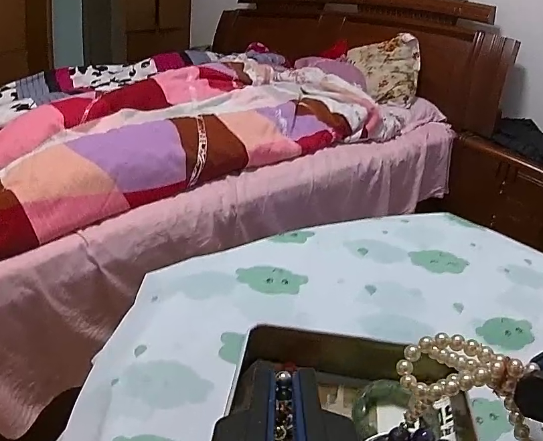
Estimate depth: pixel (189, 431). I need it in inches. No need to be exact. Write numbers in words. nine inches
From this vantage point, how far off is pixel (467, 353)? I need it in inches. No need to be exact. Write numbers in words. six inches
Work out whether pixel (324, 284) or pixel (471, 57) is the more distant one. pixel (471, 57)
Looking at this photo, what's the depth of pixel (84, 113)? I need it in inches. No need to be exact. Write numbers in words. forty inches
